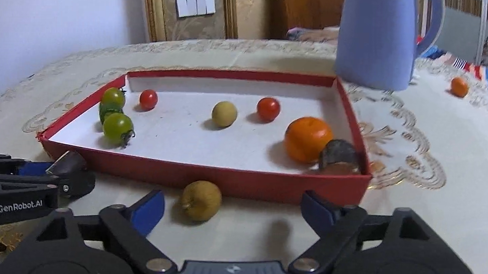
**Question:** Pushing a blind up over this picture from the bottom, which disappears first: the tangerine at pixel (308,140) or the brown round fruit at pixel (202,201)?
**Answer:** the brown round fruit

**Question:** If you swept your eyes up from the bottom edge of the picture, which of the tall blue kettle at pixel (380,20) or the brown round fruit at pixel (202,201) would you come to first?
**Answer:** the brown round fruit

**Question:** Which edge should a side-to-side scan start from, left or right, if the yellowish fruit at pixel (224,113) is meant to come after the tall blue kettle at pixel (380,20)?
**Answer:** right

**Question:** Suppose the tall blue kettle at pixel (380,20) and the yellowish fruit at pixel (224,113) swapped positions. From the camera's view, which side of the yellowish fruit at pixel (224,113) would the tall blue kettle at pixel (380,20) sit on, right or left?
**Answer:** left

